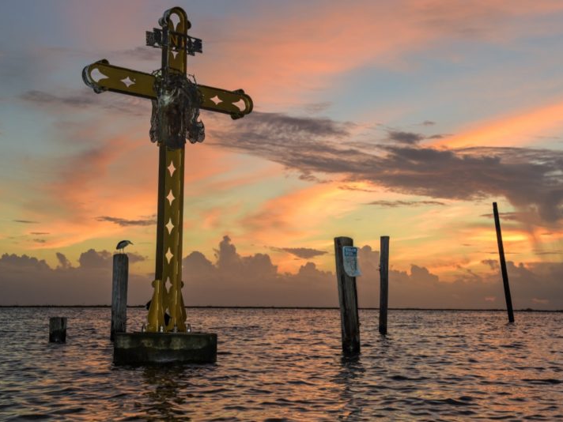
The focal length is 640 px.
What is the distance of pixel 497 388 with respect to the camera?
45.0ft

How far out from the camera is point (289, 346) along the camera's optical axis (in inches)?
1025

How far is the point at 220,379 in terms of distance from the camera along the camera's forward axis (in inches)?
566

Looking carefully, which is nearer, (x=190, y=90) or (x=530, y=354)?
(x=190, y=90)

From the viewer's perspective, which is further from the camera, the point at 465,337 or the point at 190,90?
the point at 465,337

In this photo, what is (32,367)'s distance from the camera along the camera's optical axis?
56.1ft

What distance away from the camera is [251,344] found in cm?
2773

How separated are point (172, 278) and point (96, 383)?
3.01 m

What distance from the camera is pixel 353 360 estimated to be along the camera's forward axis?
59.5ft

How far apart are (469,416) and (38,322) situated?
59.8 m

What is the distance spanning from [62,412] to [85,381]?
391cm

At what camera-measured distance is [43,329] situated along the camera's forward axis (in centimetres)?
4329

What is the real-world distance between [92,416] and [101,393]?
219cm

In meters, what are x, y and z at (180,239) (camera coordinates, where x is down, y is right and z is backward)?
(0.70, -2.46, -15.54)

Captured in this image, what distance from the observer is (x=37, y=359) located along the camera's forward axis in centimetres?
1969

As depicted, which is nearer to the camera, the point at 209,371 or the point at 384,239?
the point at 209,371

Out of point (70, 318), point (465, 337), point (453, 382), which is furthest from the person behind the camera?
point (70, 318)

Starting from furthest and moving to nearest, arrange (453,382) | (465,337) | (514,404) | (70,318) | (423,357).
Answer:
(70,318) > (465,337) > (423,357) > (453,382) > (514,404)

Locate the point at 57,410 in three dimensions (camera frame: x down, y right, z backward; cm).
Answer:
(331, -371, -1058)

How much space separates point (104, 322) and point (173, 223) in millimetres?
51303

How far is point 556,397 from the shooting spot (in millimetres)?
12657

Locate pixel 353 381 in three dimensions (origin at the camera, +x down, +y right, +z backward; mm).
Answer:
(3828, 1608, -14282)

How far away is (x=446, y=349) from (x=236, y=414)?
15808mm
